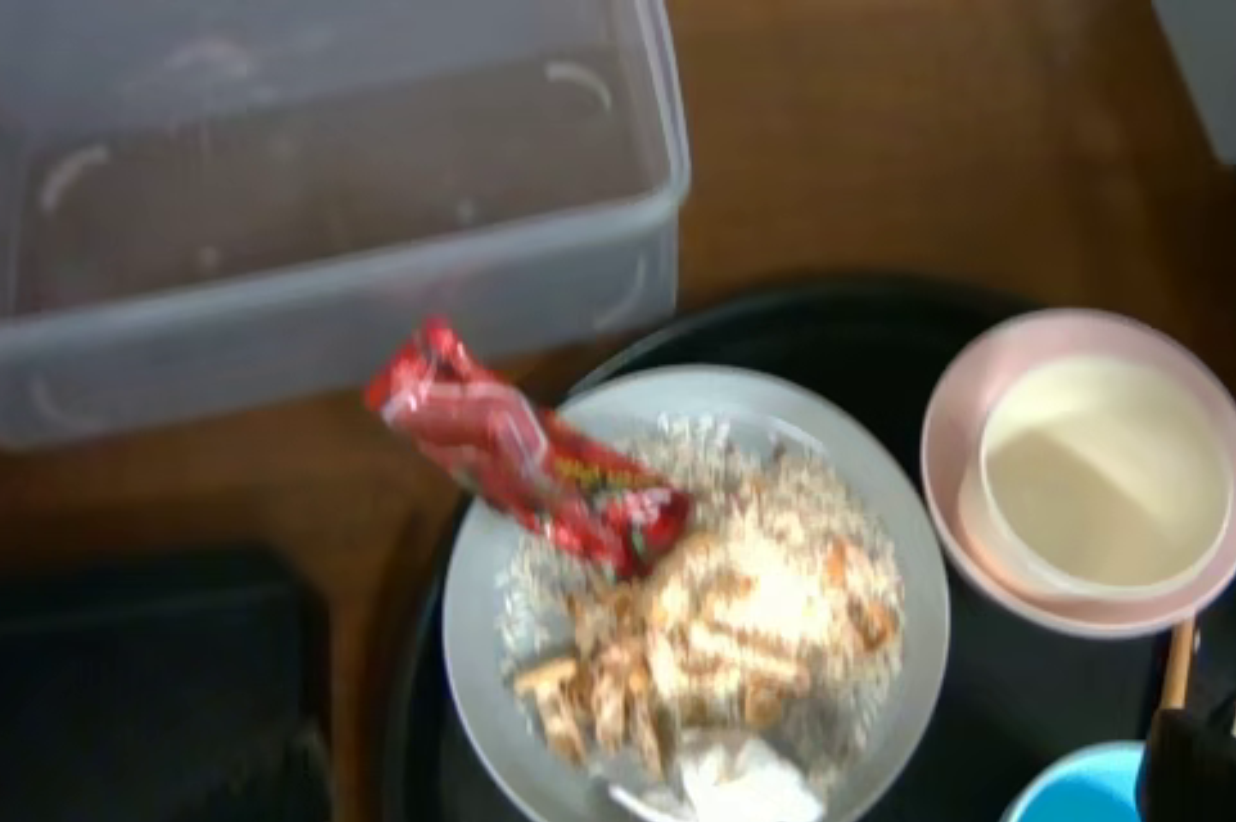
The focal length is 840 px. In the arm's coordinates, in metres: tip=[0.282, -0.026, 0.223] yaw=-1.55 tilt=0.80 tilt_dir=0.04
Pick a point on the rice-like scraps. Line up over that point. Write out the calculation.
Rice-like scraps: at (767, 604)
Where the gripper would land: (744, 764)
Gap right in the picture ~ 0.008 m
Gap up in the picture ~ 0.056 m
Picture right, in the arm's axes = (cos(yaw), sin(yaw)) = (cos(-1.55), sin(-1.55)) = (0.021, -1.000)
Picture up, in the arm's axes = (-sin(yaw), cos(yaw)) = (1.000, 0.021)
Move = gap right * picture right + gap up * picture up = 0.008 * (0.021, -1.000) + 0.056 * (1.000, 0.021) = (0.056, -0.007) m
New position = tip + move = (0.282, -0.026) + (0.056, -0.007) = (0.338, -0.033) m
Distance to move = sqrt(0.056**2 + (-0.007)**2) = 0.056 m
Already lined up (within 0.02 m)? 0.056 >= 0.02, so no
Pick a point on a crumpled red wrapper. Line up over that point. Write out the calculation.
Crumpled red wrapper: at (522, 463)
Where the gripper would land: (744, 764)
Gap right in the picture ~ -0.062 m
Gap up in the picture ~ 0.078 m
Picture right, in the arm's axes = (cos(yaw), sin(yaw)) = (cos(-1.55), sin(-1.55)) = (0.021, -1.000)
Picture up, in the arm's axes = (-sin(yaw), cos(yaw)) = (1.000, 0.021)
Move = gap right * picture right + gap up * picture up = -0.062 * (0.021, -1.000) + 0.078 * (1.000, 0.021) = (0.077, 0.064) m
New position = tip + move = (0.282, -0.026) + (0.077, 0.064) = (0.359, 0.038) m
Distance to move = sqrt(0.077**2 + 0.064**2) = 0.100 m
Already lined up (within 0.02 m)? 0.100 >= 0.02, so no
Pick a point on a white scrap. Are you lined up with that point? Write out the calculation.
White scrap: at (718, 795)
Where the gripper would land: (744, 764)
Gap right in the picture ~ -0.009 m
Gap up in the picture ~ -0.011 m
Picture right, in the arm's axes = (cos(yaw), sin(yaw)) = (cos(-1.55), sin(-1.55)) = (0.021, -1.000)
Picture up, in the arm's axes = (-sin(yaw), cos(yaw)) = (1.000, 0.021)
Move = gap right * picture right + gap up * picture up = -0.009 * (0.021, -1.000) + (-0.011) * (1.000, 0.021) = (-0.011, 0.009) m
New position = tip + move = (0.282, -0.026) + (-0.011, 0.009) = (0.271, -0.017) m
Distance to move = sqrt((-0.011)**2 + 0.009**2) = 0.014 m
Lined up (within 0.02 m)? 0.014 < 0.02, so yes
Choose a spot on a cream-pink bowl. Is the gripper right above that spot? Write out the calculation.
Cream-pink bowl: at (952, 489)
Where the gripper would land: (744, 764)
Gap right in the picture ~ 0.074 m
Gap up in the picture ~ 0.094 m
Picture right, in the arm's axes = (cos(yaw), sin(yaw)) = (cos(-1.55), sin(-1.55)) = (0.021, -1.000)
Picture up, in the arm's axes = (-sin(yaw), cos(yaw)) = (1.000, 0.021)
Move = gap right * picture right + gap up * picture up = 0.074 * (0.021, -1.000) + 0.094 * (1.000, 0.021) = (0.096, -0.072) m
New position = tip + move = (0.282, -0.026) + (0.096, -0.072) = (0.378, -0.098) m
Distance to move = sqrt(0.096**2 + (-0.072)**2) = 0.120 m
Lined up (within 0.02 m)? 0.120 >= 0.02, so no
